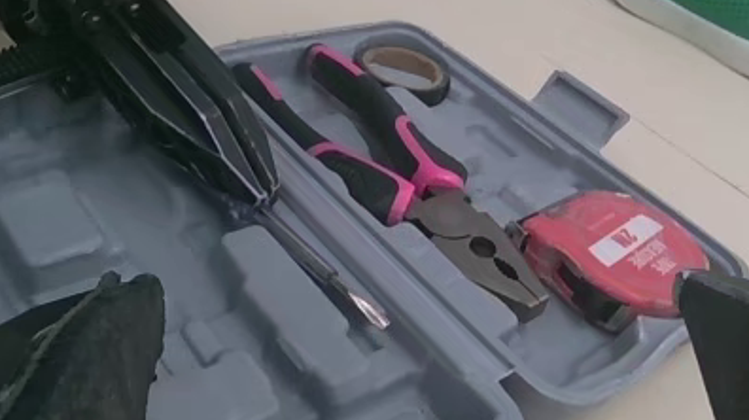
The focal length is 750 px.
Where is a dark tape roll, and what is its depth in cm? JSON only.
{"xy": [400, 67], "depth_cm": 33.5}
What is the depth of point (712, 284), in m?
0.093
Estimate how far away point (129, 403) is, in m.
0.087
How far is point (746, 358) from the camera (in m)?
0.083
